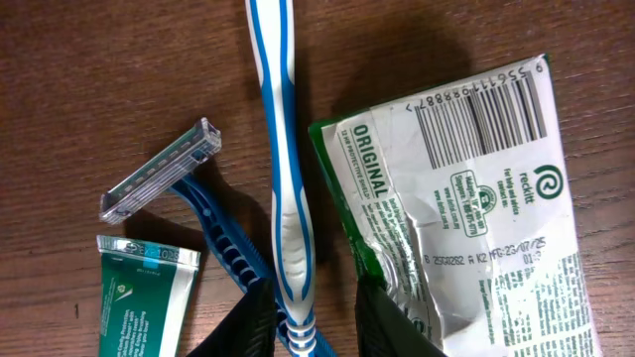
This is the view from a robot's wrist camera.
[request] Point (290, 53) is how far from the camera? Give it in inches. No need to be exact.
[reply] About 4in from the camera.
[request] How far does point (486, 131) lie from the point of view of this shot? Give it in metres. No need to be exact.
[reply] Its depth is about 0.07m.
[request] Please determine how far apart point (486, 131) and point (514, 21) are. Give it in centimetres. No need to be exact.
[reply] Approximately 5cm.
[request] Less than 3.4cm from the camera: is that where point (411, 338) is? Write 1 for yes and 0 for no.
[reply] 0
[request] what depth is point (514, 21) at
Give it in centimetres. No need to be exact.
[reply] Maybe 9cm.
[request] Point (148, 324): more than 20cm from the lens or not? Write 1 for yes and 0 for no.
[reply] 0
